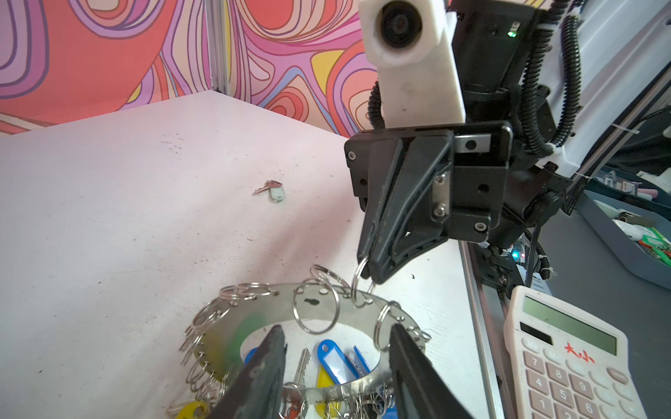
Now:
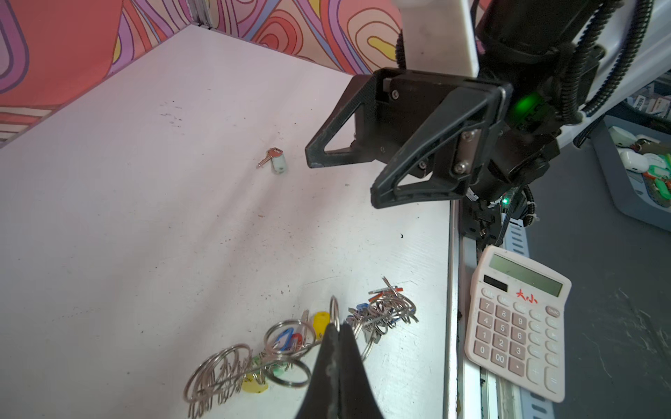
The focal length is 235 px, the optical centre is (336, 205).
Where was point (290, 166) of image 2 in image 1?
[289, 197]
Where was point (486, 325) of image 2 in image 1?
[541, 390]
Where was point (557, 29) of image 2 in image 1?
moved
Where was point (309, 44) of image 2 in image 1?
[314, 115]
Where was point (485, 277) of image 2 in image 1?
[522, 324]
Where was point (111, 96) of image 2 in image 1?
[115, 123]
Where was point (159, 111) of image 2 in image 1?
[160, 139]
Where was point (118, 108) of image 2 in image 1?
[118, 132]
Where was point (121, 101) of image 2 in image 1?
[124, 127]
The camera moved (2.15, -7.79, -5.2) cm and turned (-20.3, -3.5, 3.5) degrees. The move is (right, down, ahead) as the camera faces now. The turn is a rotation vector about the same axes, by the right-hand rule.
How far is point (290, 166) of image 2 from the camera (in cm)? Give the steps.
Match in image 1: (289, 197)
Lens distortion: small
With the camera's turn undone = (289, 197) rotated by (20.3, 3.5, -3.5) degrees = (298, 112)
Disparity in y = 112 - 166 = -54 px
Pixels from centre = 112 - 205 = -93 px
Depth = (focal length * move down - pixels from centre * move ahead) / disparity = (235 * (-7.79) - (-93) * (-5.2)) / (-54) = (-1830.65 - 483.6) / (-54) = -2314.25 / (-54) = 42.9 cm
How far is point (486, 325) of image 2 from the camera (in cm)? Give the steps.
Match in image 1: (541, 390)
Lens distortion: small, but non-square pixels can throw off triangulation
Estimated depth: about 30.0 cm
